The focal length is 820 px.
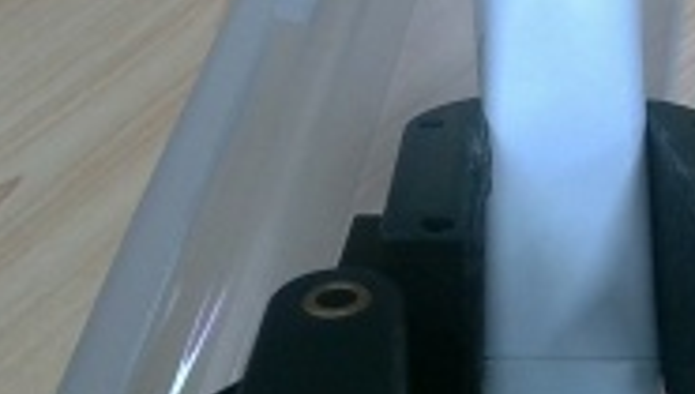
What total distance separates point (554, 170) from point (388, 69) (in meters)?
0.112

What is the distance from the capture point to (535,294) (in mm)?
89

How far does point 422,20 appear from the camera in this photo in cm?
20.3

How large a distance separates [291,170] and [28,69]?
0.327ft

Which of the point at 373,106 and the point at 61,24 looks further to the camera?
the point at 61,24

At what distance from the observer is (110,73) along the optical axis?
22.9 centimetres

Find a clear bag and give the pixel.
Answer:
(253, 129)

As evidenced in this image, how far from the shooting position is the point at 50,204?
0.214 m

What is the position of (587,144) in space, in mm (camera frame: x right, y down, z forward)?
(28, -6, 91)

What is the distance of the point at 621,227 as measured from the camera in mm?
89

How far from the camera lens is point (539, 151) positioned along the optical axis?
0.303ft

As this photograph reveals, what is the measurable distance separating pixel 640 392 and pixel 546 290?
1.5 centimetres

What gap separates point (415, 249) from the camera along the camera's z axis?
0.252ft

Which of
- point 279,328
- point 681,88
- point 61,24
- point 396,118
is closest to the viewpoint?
point 279,328

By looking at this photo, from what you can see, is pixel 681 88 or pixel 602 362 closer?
pixel 602 362

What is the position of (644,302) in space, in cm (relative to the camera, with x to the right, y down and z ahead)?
(3.3, 1.2, 8.7)

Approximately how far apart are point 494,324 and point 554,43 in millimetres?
34

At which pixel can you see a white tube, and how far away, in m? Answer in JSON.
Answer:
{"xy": [554, 129], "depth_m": 0.092}

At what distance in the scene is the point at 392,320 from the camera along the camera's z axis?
0.235 ft
